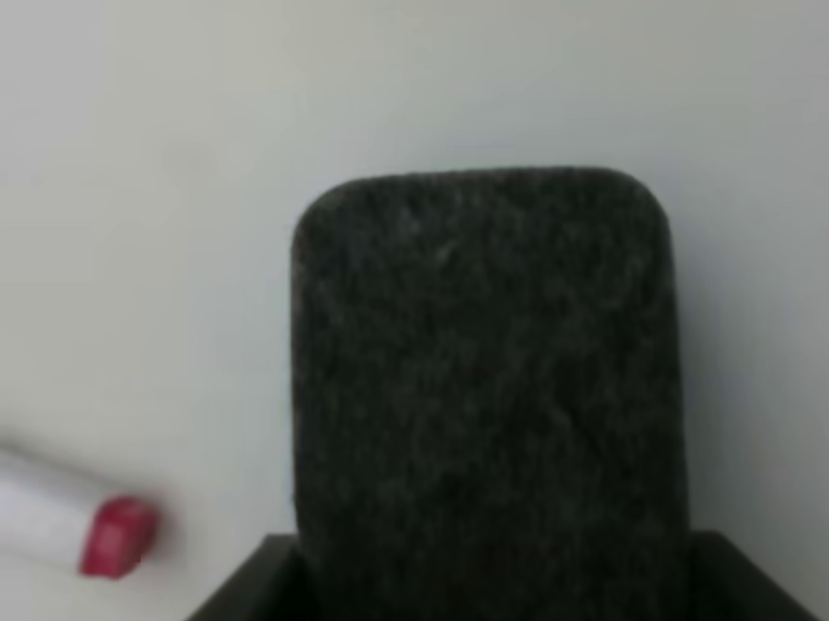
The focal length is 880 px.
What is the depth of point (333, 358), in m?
0.111
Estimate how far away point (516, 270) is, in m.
0.110
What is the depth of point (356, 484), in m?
0.111
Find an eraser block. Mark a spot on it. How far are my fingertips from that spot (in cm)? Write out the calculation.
Where the fingertips would meet: at (500, 583), depth ≈ 12.0 cm
Eraser block: at (484, 381), depth ≈ 11.0 cm
Ahead = object depth - fingertip depth = 11.0 - 12.0 = -1.0 cm
Right of the fingertips ≈ -0.2 cm
Down from the fingertips ≈ -2.8 cm
Distance = √(ahead² + right² + down²) = √((-1.0)² + (-0.2)² + (-2.8)²) = 3.0 cm
